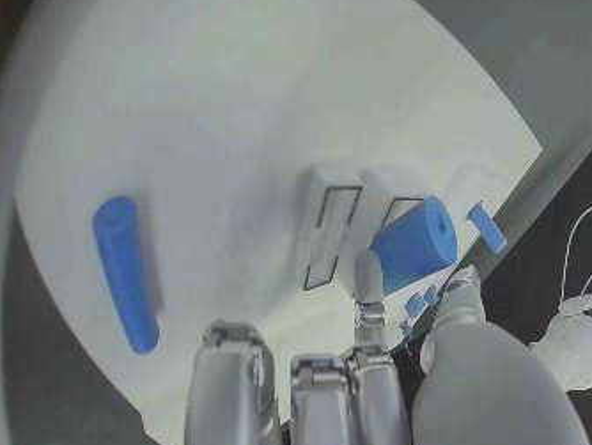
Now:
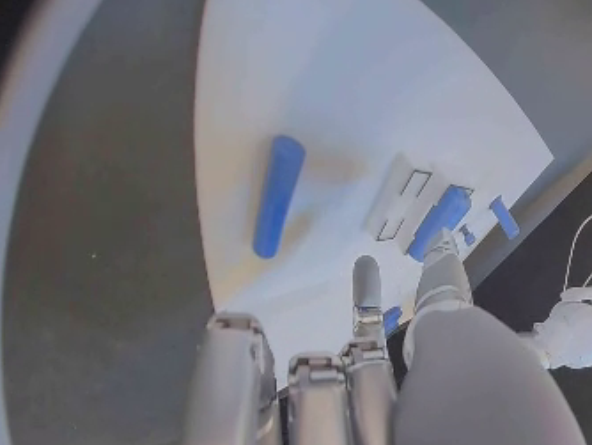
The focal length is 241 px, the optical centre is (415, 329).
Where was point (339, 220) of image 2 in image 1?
[245, 274]
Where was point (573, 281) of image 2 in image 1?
[571, 287]
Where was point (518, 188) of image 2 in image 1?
[503, 190]
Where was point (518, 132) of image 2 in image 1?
[494, 115]
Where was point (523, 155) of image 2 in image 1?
[508, 149]
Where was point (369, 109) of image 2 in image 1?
[226, 112]
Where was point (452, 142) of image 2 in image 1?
[394, 136]
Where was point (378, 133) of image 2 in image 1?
[256, 145]
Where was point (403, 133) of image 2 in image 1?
[301, 135]
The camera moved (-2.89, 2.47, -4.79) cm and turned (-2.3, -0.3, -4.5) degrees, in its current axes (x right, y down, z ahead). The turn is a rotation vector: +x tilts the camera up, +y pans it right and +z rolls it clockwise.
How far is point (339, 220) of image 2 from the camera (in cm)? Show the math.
Same point in image 1: (245, 274)
Lens distortion: too large to triangulate
Depth ≈ 14.3 cm
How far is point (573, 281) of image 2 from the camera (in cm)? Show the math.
Same point in image 1: (571, 287)
Lens distortion: too large to triangulate
Depth ≈ 65.4 cm
